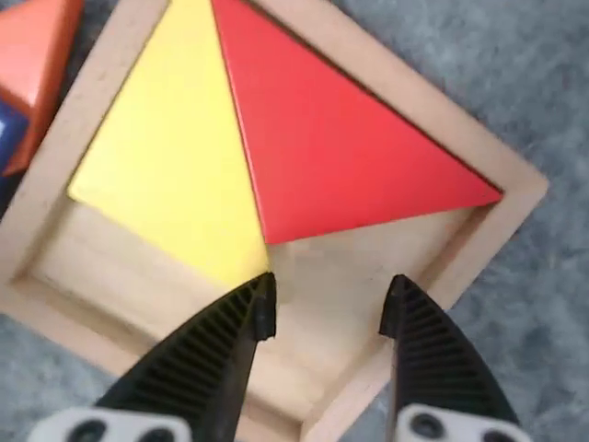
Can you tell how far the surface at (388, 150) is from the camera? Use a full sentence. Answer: From the viewpoint of this photo, the surface at (388, 150) is 123 millimetres away.
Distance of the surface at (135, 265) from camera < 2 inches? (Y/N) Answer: N
